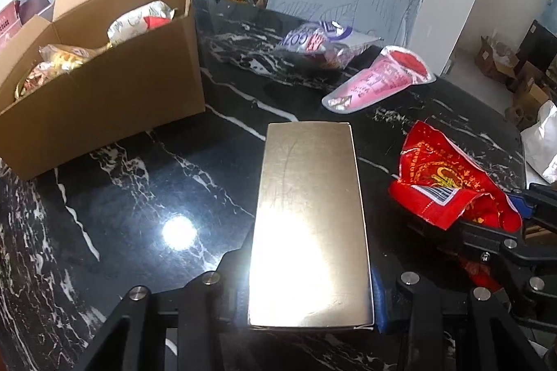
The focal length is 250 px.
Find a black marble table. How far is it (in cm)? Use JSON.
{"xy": [124, 194], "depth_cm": 14.6}
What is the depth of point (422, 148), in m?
0.139
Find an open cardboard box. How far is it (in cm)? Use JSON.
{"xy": [103, 93], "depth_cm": 12.8}
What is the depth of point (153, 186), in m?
0.153
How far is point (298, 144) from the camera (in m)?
0.119
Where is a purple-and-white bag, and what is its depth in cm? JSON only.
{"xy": [321, 43], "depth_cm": 20.5}
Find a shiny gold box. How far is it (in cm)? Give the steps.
Position in the image: (309, 206)
Edges: (255, 226), (364, 224)
Size in the image = √((364 − 255)² + (226 − 224)²) = 109 px
Actual size ≈ 4.3 cm
Depth = focal length × actual size / size in the image = 250 × 4.3 / 109 = 9.9 cm
